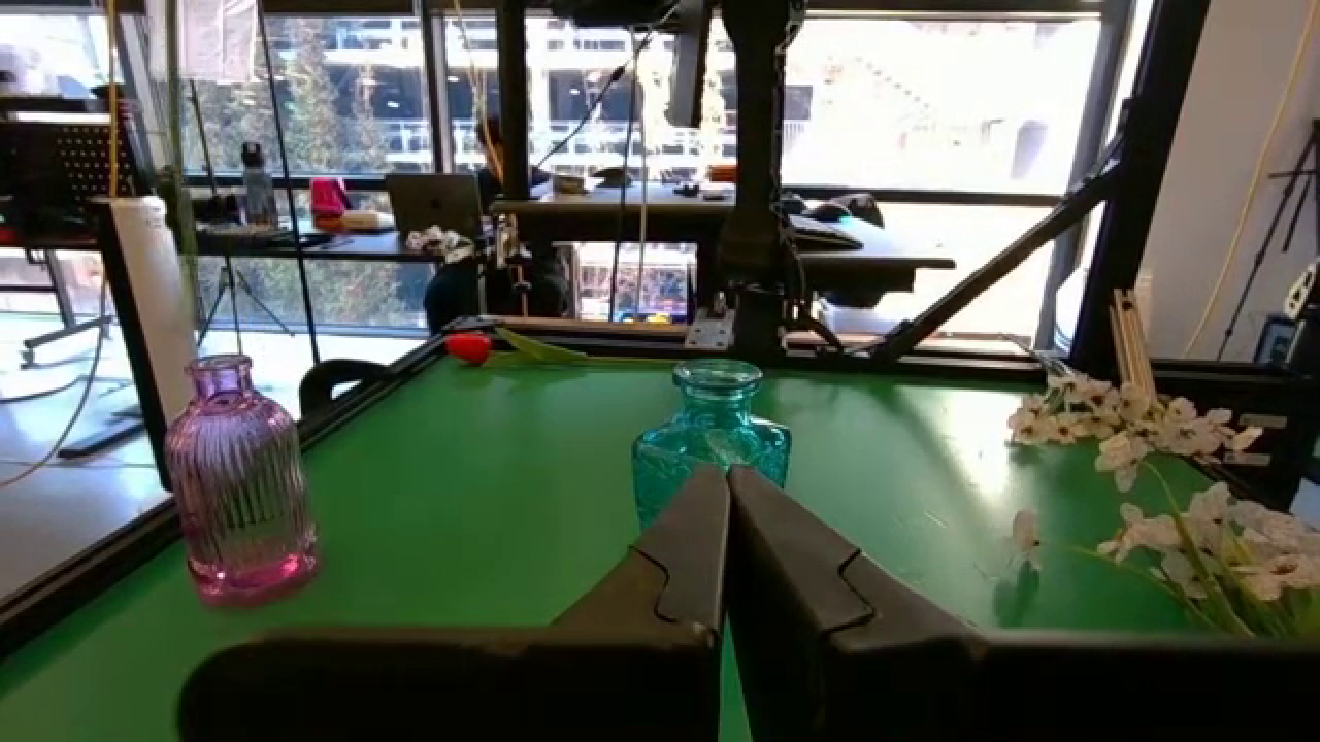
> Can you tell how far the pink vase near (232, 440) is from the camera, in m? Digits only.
0.341
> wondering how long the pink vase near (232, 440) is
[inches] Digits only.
5.2
